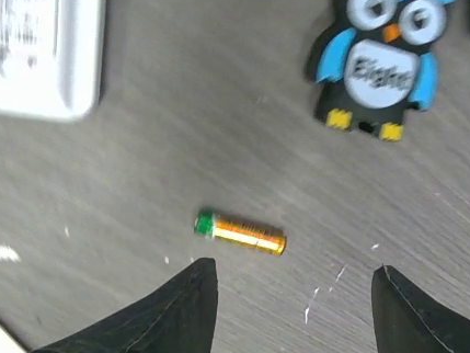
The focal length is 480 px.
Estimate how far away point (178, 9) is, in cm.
18.9
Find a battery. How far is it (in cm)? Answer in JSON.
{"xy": [220, 226], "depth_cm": 22.0}
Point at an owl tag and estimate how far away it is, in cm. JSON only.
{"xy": [373, 67], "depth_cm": 19.6}
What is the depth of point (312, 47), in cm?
20.5
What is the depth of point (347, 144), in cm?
22.4
